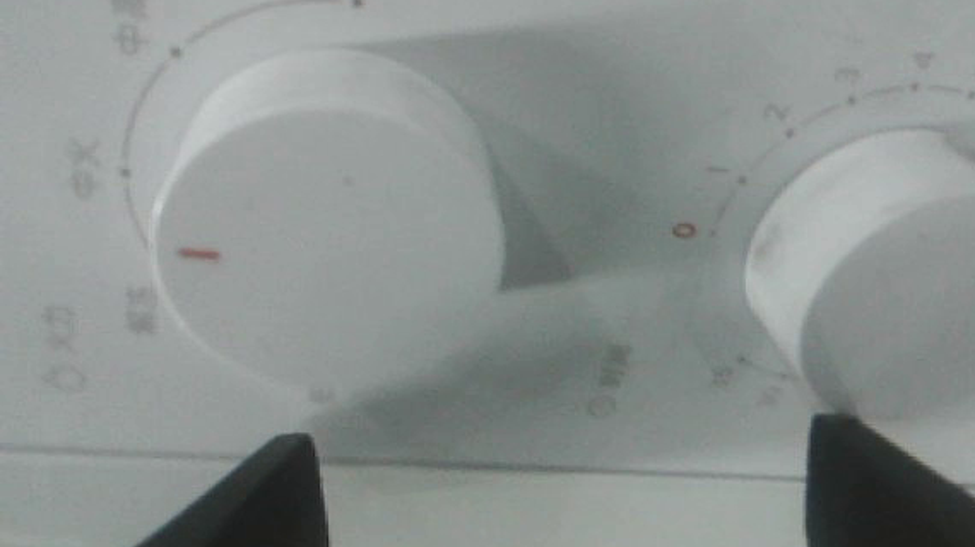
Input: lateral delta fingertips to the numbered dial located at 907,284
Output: From here, 0.045 m to the right.
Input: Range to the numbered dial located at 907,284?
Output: Roughly 0.109 m.
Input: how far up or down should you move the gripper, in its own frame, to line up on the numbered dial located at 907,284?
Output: Move 0.031 m up.
